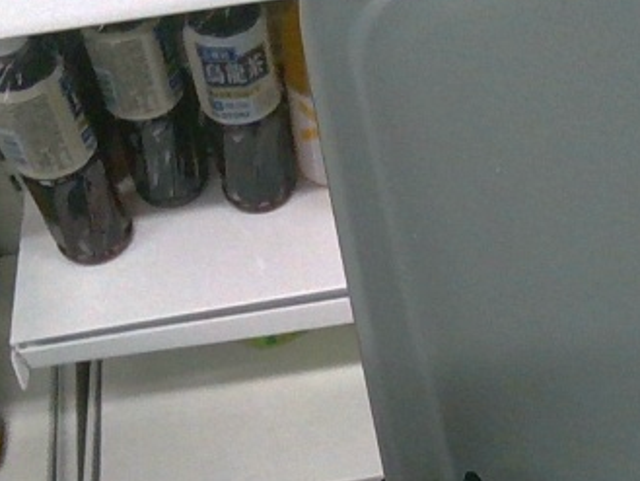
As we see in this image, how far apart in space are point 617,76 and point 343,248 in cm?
6.5

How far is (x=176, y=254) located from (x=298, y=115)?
155 millimetres

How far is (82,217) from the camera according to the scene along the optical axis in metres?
0.633

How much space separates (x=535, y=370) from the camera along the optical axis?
4.35 inches

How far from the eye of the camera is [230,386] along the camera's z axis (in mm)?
885

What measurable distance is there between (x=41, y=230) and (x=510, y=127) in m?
0.630

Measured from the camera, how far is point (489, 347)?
11.4cm

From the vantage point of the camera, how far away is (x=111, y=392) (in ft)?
2.932

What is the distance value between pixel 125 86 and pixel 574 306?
0.537 metres

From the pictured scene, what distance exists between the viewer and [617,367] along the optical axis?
11.0 cm

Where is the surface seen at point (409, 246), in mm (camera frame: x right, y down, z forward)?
(14, 1, 125)

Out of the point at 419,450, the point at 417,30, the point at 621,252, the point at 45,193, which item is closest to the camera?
the point at 419,450

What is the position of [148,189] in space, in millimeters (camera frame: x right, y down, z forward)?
(-148, -42, 695)

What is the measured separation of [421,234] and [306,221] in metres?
0.556

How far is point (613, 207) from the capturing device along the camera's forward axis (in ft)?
0.414

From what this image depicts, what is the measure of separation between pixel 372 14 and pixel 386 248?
0.176 ft

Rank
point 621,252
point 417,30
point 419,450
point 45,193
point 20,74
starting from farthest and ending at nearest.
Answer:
point 45,193 > point 20,74 > point 417,30 > point 621,252 > point 419,450

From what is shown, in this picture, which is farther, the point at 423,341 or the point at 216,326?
the point at 216,326

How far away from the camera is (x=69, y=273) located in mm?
669

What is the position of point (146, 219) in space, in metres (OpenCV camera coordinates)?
(-0.152, -0.017, 0.701)

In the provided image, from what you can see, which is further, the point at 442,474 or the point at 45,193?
the point at 45,193

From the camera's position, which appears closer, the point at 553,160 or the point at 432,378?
the point at 432,378

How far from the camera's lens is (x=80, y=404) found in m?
0.898
